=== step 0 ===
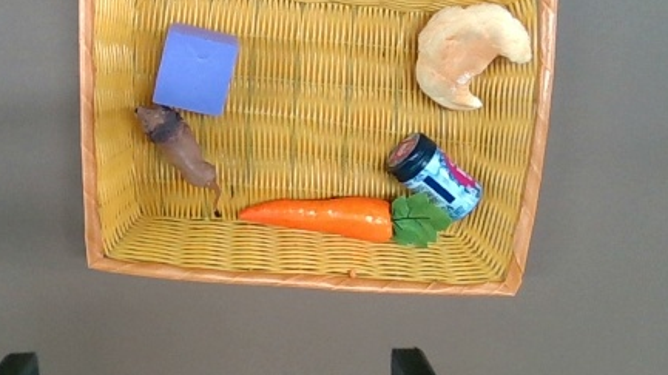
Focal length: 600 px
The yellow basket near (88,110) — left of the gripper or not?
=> yes
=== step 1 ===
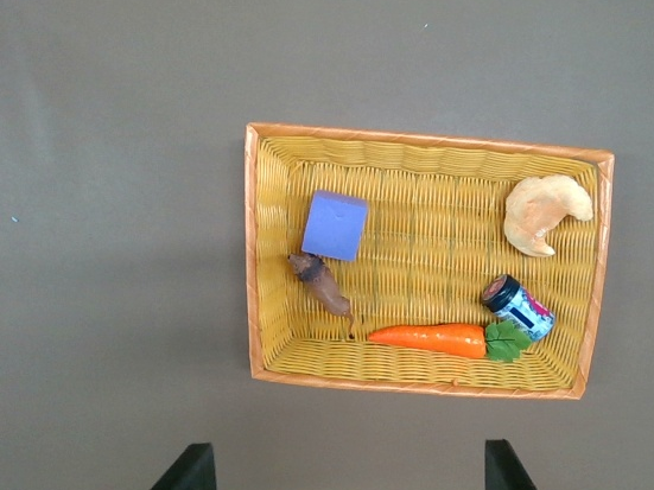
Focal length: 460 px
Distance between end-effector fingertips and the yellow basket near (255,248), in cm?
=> 36.4 centimeters
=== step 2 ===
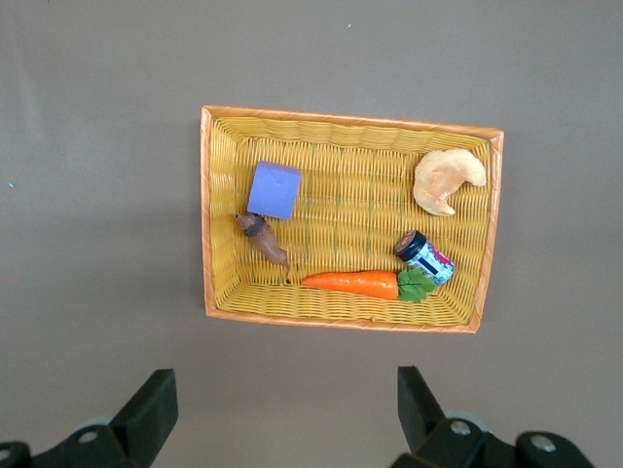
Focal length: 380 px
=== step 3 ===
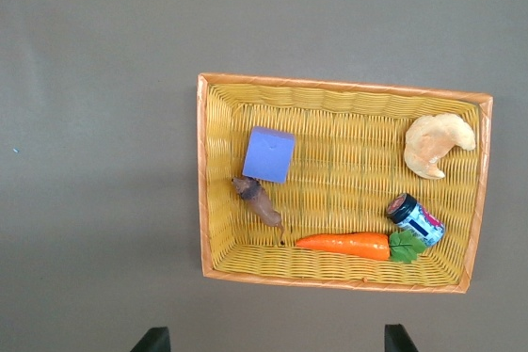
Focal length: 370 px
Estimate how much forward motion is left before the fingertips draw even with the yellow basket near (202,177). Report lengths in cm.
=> 33.4 centimeters
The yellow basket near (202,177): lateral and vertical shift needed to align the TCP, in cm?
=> left by 12.1 centimeters, then up by 5.0 centimeters
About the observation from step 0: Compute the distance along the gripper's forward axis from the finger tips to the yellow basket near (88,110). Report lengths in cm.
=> 33.7 centimeters
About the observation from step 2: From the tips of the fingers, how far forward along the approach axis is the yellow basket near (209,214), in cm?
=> 33.9 centimeters
